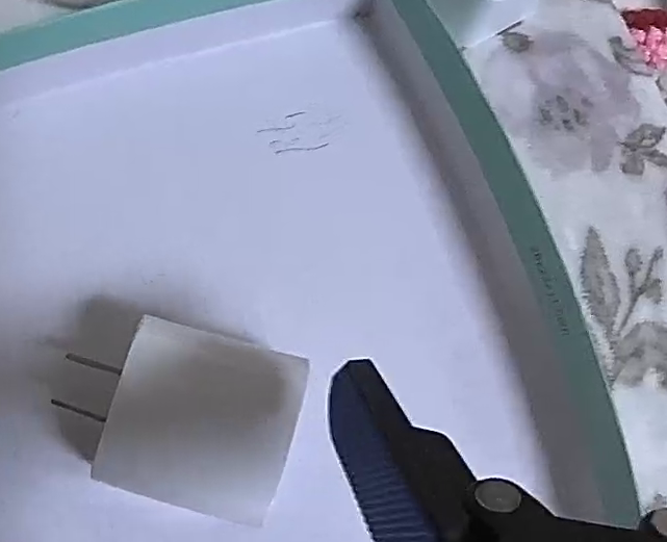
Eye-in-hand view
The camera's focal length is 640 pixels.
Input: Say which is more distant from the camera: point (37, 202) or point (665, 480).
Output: point (665, 480)
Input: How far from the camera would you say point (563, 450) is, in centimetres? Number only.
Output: 18.3
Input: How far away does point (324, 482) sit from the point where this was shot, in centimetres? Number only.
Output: 16.9
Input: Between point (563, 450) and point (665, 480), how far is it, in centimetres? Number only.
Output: 5.5
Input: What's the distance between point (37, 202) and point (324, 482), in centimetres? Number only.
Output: 11.3
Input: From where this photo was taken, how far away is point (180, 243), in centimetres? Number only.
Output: 17.6
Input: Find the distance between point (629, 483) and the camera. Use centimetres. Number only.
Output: 16.3
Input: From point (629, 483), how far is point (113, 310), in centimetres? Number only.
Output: 15.5
